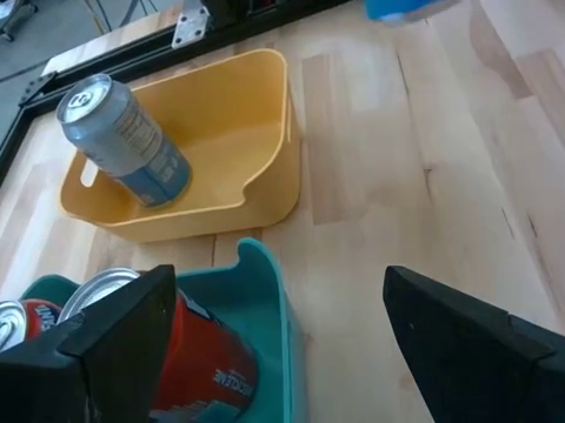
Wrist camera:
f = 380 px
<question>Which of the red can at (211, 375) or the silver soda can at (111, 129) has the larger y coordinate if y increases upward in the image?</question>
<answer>The silver soda can</answer>
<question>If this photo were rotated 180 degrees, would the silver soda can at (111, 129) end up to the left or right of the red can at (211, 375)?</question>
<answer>Right</answer>
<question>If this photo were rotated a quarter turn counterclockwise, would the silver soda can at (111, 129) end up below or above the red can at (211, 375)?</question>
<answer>Below</answer>
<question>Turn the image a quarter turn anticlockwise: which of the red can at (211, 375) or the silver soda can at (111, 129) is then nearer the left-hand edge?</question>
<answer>The silver soda can</answer>
